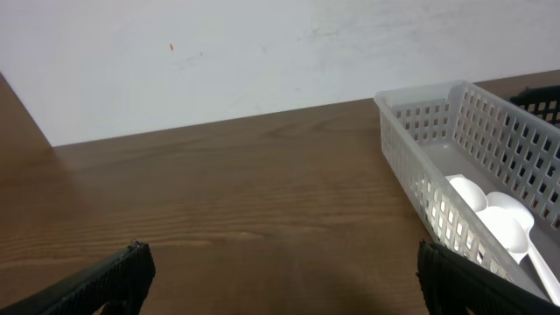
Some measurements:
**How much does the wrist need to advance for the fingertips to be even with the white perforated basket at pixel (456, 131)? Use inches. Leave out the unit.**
12.1

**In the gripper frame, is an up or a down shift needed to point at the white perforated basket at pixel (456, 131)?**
down

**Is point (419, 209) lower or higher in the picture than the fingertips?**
higher

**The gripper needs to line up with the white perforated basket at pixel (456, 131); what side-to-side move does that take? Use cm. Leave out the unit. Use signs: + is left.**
-24.8

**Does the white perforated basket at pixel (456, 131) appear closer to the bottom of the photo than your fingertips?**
no

